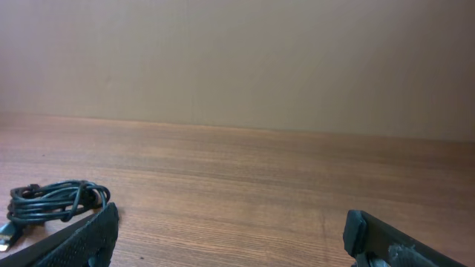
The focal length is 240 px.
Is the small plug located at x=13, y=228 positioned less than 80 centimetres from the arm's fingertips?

yes

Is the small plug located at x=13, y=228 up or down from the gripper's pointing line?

down

